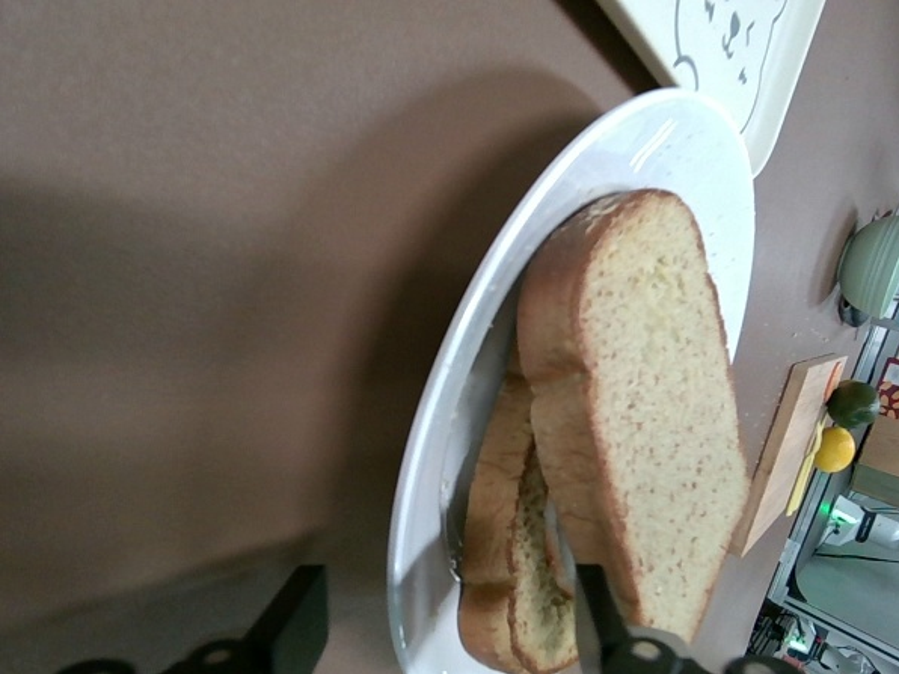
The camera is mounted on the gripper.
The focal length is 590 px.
<question>Please give the horizontal and the vertical move that line up the jaws with the round white plate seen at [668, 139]. In inches, please.</question>
<answer>2.6 in right, 5.1 in up.</answer>
<question>Shift the hand to face the cream bear-print tray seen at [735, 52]: how much over and up or down, in inches?</question>
<answer>4.7 in right, 7.6 in up.</answer>
<question>Determine the axial distance between the fingertips and the cream bear-print tray. In inches, please.</question>
<answer>4.3 in.</answer>
<question>How far is the round white plate beyond where the jaws currently end, along the gripper axis, in inches?</question>
<answer>1.0 in.</answer>
